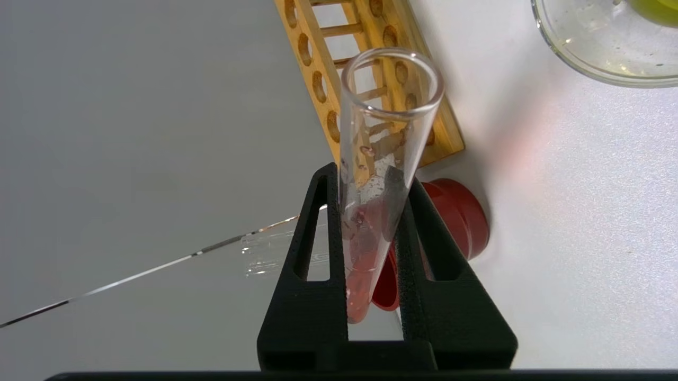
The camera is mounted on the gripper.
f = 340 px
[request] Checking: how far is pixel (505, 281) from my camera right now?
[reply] 259 millimeters
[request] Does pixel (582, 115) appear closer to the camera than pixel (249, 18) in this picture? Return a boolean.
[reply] true
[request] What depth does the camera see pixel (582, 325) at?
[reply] 212 millimeters
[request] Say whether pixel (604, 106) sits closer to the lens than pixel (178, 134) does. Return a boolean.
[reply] true
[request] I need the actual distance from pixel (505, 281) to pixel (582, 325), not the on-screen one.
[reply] 56 millimeters
